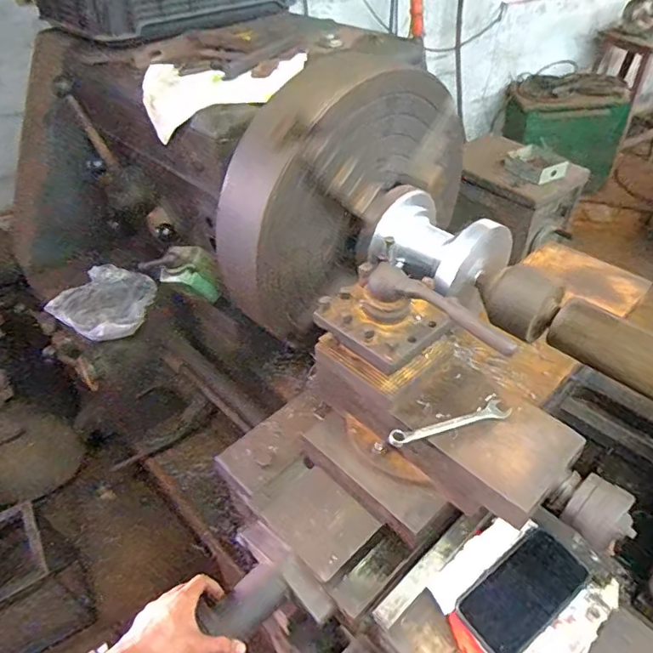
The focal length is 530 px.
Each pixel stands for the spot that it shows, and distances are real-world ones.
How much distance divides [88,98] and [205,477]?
0.895 m

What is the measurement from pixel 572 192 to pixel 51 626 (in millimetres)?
2235

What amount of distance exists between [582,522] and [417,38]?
3.053ft

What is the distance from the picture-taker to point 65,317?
1135 mm

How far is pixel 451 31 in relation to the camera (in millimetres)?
2454

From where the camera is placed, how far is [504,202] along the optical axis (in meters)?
2.015

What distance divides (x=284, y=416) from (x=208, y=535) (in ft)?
1.829

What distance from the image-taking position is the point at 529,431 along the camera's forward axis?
64.6cm

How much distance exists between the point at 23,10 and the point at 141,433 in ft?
4.650

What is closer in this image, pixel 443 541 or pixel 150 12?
pixel 443 541

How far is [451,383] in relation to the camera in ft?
2.312

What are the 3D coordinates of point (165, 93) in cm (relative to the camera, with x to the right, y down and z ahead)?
(-27.2, -39.4, 89.6)

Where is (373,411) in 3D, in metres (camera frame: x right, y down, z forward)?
(0.064, 0.114, 0.715)

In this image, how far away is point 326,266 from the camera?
86.6cm

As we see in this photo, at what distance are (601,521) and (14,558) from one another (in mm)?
1306

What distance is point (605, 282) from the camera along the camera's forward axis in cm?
96.9

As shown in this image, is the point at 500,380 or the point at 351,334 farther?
the point at 500,380

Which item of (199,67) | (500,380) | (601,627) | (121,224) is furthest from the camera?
(121,224)

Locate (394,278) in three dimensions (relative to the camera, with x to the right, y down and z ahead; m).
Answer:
(0.082, -0.057, 0.635)

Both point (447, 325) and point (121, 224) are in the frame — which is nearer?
point (447, 325)

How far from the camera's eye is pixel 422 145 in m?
0.843

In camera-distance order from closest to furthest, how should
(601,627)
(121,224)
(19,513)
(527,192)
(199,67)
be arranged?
(601,627) → (199,67) → (121,224) → (19,513) → (527,192)

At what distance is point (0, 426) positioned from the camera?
4.372ft
